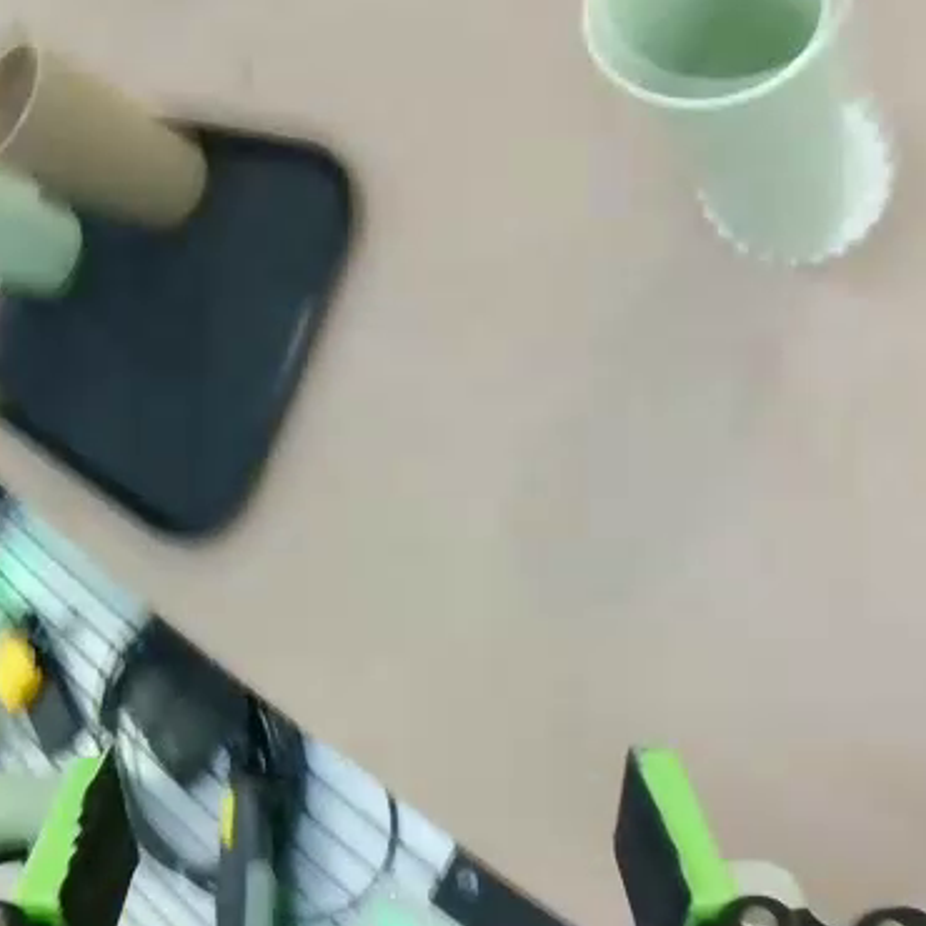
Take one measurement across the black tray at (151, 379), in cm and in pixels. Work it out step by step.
True span ≈ 26.5 cm
Opposite edges: (89, 478), (235, 132)
Span in the image = sqrt((235 - 89)^2 + (478 - 132)^2) = 376 px
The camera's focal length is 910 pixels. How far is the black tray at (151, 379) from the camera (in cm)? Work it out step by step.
Depth = focal length * true span / span in the image = 910 * 26.5 / 376 = 64.1 cm
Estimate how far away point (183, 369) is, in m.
0.590
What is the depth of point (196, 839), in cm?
74.7
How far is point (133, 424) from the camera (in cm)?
61.3
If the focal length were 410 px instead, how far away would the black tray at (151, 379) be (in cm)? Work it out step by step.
Depth = focal length * true span / span in the image = 410 * 26.5 / 376 = 28.9 cm
